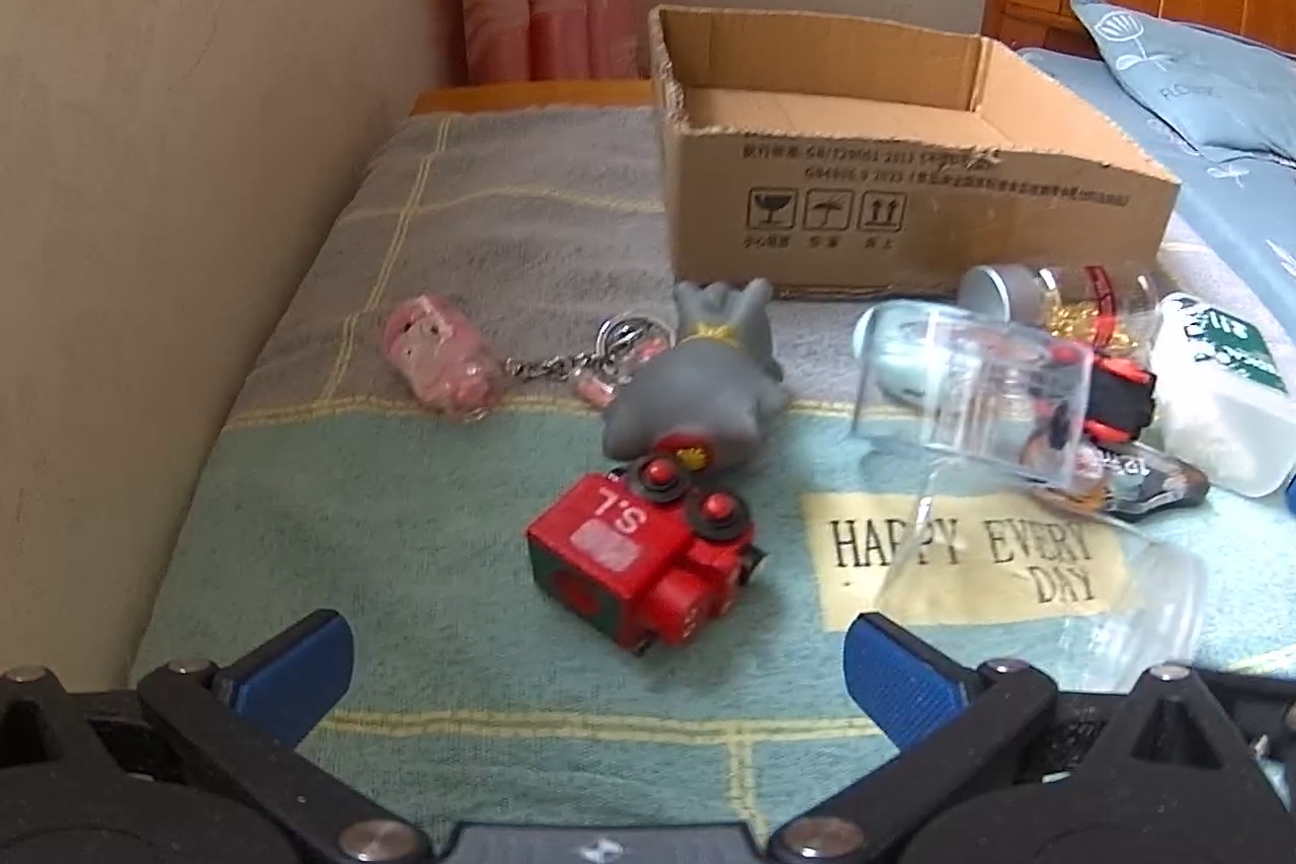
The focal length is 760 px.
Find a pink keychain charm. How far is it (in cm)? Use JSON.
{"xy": [442, 356], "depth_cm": 26.6}
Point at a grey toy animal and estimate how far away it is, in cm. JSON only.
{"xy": [701, 401], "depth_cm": 22.1}
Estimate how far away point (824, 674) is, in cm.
19.7
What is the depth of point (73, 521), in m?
0.18
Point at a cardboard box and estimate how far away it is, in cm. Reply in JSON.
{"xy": [836, 154], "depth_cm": 27.0}
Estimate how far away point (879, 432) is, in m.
0.26
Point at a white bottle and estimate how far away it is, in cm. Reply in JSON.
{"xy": [1224, 414], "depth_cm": 21.9}
